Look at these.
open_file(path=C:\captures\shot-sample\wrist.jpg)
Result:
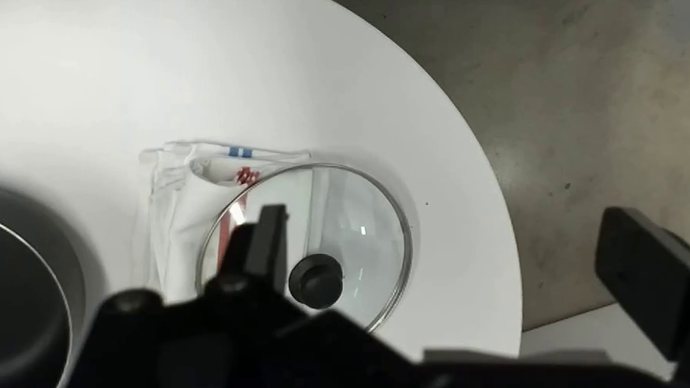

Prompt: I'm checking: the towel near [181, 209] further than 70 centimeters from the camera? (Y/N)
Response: N

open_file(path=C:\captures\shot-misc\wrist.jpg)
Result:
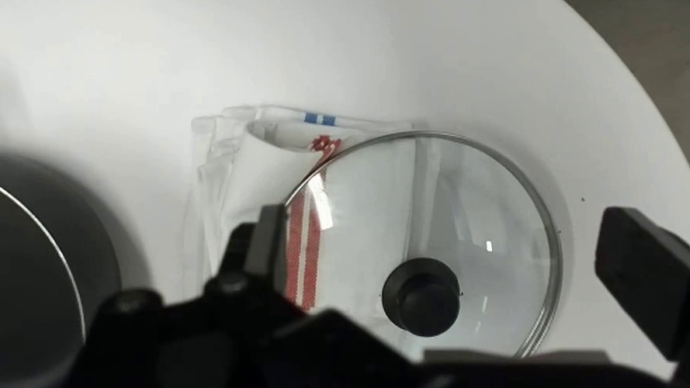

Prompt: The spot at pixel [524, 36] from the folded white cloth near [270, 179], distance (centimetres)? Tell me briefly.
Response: The distance is about 23.7 centimeters.

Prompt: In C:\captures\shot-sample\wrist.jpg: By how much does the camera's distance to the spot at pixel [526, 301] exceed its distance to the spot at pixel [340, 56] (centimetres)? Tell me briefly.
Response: About 107.5 centimeters further away.

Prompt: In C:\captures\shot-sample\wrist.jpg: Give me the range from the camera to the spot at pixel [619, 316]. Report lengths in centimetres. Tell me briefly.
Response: Approximately 166.8 centimeters.

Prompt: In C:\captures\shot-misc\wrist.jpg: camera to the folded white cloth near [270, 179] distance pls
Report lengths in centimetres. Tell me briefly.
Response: The depth is 41.1 centimeters.

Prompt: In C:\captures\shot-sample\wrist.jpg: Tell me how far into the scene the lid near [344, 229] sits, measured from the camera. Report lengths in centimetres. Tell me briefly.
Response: Close to 65.5 centimeters.

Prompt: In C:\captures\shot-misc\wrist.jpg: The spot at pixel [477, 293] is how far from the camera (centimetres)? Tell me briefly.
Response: About 48.9 centimeters.

